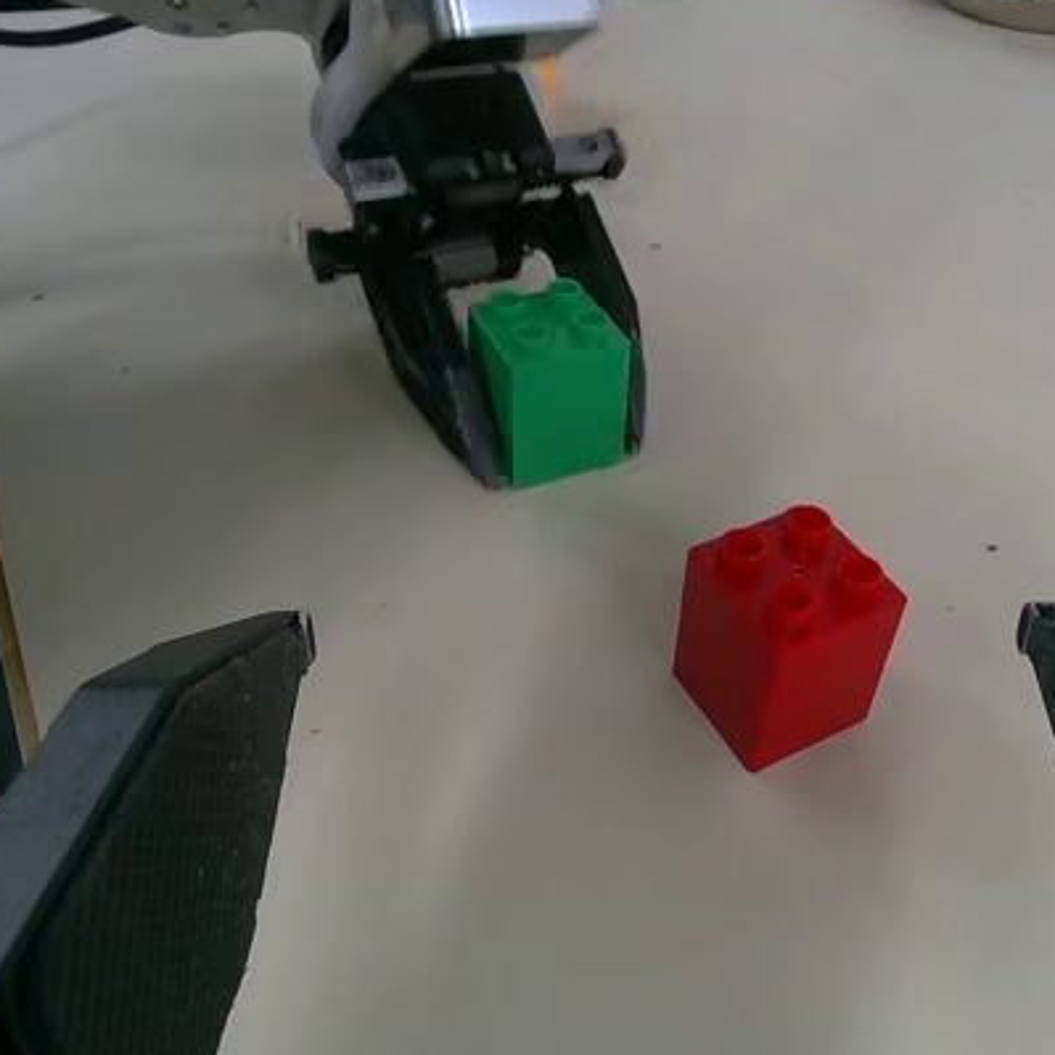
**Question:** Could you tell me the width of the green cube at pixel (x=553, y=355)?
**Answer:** 0.034 m

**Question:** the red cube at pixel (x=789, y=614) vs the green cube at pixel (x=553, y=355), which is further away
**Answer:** The green cube

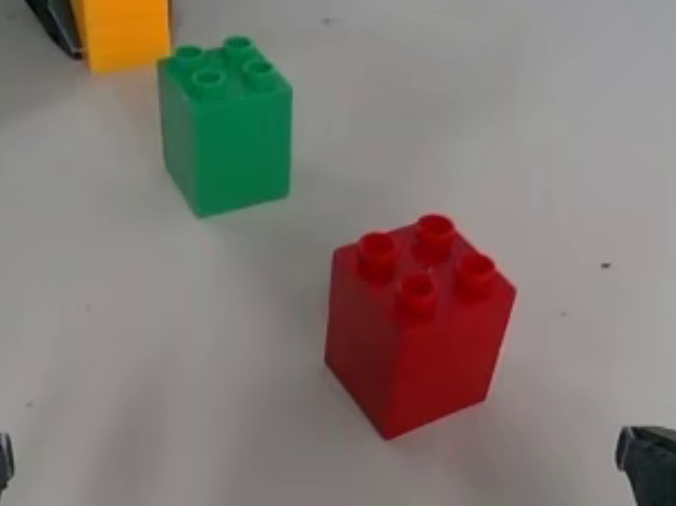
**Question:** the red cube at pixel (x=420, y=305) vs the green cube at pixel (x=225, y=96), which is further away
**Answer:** The green cube

